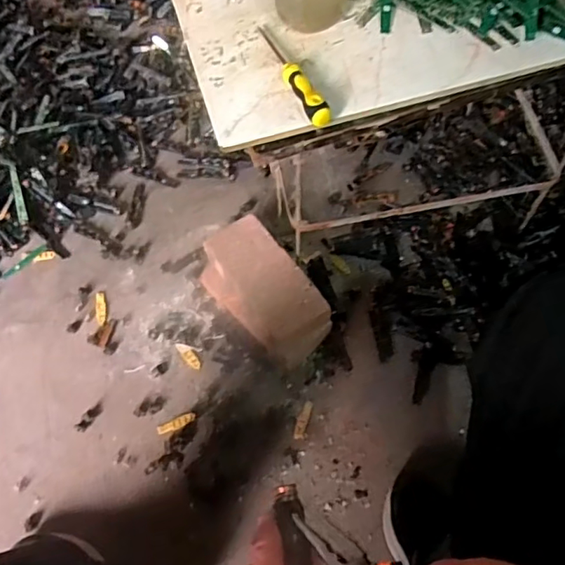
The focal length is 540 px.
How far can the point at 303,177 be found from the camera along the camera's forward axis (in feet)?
3.30

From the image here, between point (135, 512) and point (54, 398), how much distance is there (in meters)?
0.22

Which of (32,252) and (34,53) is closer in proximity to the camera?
(32,252)

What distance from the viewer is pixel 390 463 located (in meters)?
0.78

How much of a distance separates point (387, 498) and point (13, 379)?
591mm

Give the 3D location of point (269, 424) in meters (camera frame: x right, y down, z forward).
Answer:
(-0.019, 0.210, 0.804)

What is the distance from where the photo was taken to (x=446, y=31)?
55.7cm

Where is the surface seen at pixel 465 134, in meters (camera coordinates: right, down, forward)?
(0.339, -0.274, 1.001)

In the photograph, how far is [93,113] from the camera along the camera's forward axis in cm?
102.1

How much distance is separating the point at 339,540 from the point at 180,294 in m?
0.61

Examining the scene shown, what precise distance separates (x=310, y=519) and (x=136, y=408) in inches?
11.99

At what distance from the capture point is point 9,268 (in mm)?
930

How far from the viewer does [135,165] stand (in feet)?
3.34

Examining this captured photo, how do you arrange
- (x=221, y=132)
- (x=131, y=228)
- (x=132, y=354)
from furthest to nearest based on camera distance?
(x=131, y=228), (x=132, y=354), (x=221, y=132)

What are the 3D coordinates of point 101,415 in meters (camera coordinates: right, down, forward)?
(-0.275, 0.202, 0.823)

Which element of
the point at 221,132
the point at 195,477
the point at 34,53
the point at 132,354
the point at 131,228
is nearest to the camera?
the point at 221,132

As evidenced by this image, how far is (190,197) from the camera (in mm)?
994

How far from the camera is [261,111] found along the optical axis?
518 mm

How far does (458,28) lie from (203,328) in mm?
563

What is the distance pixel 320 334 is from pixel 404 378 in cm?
15.2

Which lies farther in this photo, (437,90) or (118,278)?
(118,278)

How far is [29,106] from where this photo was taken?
100.6 centimetres
